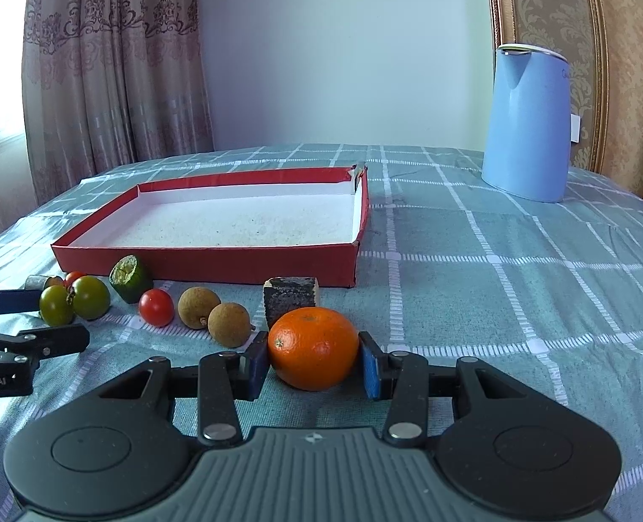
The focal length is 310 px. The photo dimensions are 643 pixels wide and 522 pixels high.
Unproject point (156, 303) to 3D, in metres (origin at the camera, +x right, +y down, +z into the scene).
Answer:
(-0.110, 0.029, 0.191)

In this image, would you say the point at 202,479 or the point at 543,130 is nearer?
the point at 202,479

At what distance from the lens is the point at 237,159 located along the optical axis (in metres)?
0.60

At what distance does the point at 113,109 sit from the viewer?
856mm

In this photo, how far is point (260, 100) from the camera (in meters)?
1.21

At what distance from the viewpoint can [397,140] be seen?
3.554ft

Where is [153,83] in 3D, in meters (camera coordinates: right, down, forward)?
(-0.699, -0.746, 1.031)

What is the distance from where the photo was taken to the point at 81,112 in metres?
0.76

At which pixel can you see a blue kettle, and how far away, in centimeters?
(527,125), 34.6 centimeters

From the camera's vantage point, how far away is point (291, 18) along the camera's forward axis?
3.176 feet

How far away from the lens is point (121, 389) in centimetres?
6.8

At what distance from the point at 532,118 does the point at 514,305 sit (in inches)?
12.38

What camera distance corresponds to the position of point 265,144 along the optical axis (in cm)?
130.4

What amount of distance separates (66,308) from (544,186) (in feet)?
1.88

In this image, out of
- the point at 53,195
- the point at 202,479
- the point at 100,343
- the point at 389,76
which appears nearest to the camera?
the point at 202,479

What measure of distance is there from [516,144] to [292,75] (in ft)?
3.31

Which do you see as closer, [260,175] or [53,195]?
[260,175]

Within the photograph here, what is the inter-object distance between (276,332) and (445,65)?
111.0 cm
